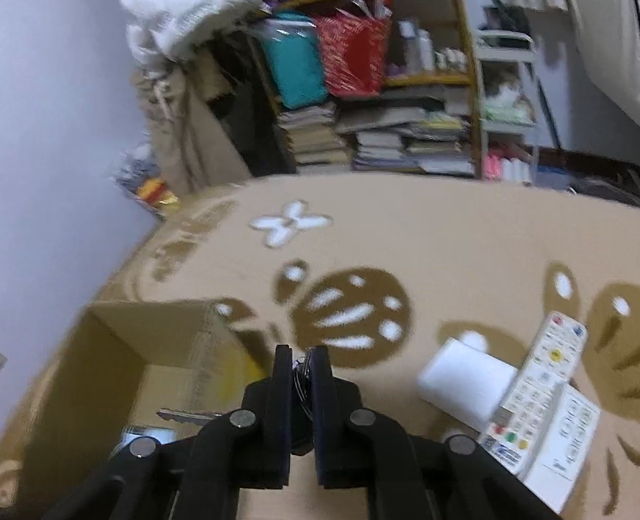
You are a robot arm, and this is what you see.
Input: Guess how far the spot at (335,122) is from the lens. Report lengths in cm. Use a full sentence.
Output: Seen from the camera, the spot at (335,122) lies at a depth of 104.8 centimetres.
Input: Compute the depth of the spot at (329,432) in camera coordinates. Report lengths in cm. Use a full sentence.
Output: The spot at (329,432) lies at roughly 7.2 centimetres from the camera.
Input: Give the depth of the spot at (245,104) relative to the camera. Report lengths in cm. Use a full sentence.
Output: The depth of the spot at (245,104) is 112.2 centimetres.
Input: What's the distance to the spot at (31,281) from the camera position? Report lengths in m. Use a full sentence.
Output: The spot at (31,281) sits 0.796 metres from the camera.
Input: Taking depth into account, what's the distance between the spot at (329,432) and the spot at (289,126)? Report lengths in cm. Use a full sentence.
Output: From the spot at (329,432) to the spot at (289,126) it is 110.9 centimetres.
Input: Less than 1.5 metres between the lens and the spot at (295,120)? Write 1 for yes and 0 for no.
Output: 1
